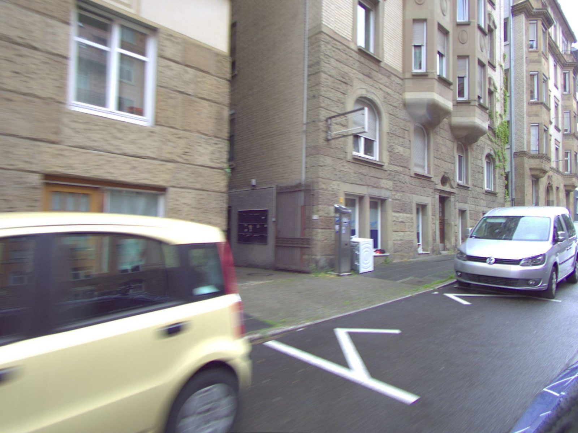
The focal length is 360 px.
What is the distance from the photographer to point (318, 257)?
9452mm

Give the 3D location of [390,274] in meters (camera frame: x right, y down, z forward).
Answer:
(2.56, 1.41, 9.28)

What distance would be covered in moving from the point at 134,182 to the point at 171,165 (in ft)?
2.44

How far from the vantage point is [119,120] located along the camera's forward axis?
5926 mm

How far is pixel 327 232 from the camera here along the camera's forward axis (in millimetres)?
9620

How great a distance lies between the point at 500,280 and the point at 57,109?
844 centimetres

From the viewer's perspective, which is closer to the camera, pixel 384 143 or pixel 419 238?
pixel 384 143

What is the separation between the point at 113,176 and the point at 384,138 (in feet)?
28.3

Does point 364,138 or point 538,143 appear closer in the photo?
point 364,138

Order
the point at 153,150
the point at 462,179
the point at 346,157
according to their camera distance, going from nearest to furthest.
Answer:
the point at 153,150, the point at 346,157, the point at 462,179

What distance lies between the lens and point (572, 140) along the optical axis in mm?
31305

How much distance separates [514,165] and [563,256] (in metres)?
18.5

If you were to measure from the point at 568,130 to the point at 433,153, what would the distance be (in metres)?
25.0

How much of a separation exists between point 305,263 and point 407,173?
17.8 ft

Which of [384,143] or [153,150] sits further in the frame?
[384,143]

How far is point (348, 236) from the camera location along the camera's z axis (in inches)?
372

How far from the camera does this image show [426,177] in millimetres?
13608

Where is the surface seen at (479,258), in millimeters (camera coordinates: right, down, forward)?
(3837, 818, 7507)

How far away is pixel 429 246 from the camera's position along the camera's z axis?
545 inches

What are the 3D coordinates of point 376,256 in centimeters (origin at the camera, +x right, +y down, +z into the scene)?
(269, 117, 1124)

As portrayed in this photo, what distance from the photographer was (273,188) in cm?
1083

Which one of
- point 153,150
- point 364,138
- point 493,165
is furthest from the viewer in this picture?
point 493,165

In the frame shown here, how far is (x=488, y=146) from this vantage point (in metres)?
18.3
